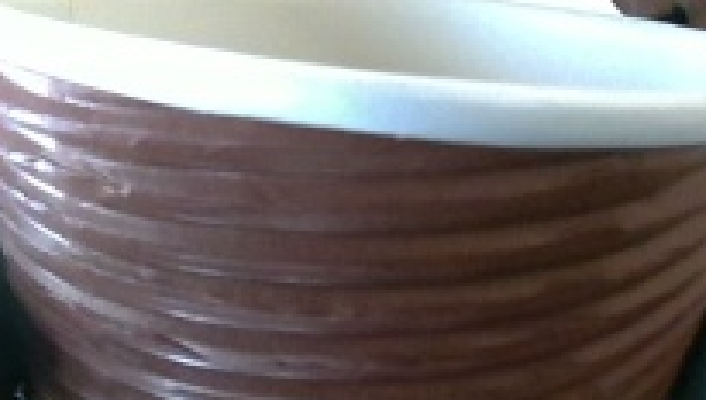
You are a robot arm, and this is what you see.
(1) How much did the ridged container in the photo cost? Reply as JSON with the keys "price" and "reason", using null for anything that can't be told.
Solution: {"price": null, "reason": "The photo doesn't show what the container cost."}
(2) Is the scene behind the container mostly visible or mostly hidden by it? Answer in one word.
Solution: Hidden
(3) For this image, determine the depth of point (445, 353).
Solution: Roughly 5.6 cm from the viewpoint.
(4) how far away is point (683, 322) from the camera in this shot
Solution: Around 6.9 cm.
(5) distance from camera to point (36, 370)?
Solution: Estimated at 6.8 cm.
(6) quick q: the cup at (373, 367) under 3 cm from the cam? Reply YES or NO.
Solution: NO
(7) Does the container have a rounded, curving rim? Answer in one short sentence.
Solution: Yes, its rim is rounded and curves across the photo.
